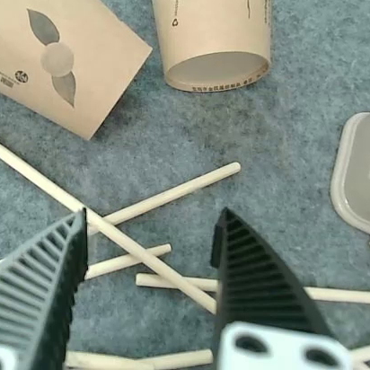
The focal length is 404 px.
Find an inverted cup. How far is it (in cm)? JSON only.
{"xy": [215, 11], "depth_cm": 16.8}
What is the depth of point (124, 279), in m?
0.180
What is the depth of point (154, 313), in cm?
17.9
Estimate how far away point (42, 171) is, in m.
0.188
